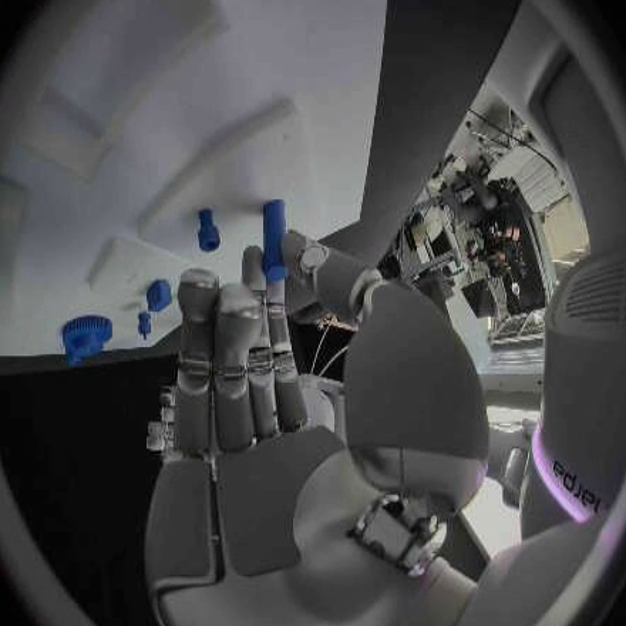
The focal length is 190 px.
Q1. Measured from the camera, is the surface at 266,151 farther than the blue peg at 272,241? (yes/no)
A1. No.

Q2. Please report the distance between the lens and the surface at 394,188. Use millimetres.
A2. About 191 mm.

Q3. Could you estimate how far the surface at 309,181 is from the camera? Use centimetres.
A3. Close to 12.9 cm.

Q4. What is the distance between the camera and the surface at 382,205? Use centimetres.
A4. The depth is 21.9 cm.

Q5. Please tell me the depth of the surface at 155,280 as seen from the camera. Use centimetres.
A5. 13.2 cm.

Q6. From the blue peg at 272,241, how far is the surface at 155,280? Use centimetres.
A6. They're about 11.3 cm apart.

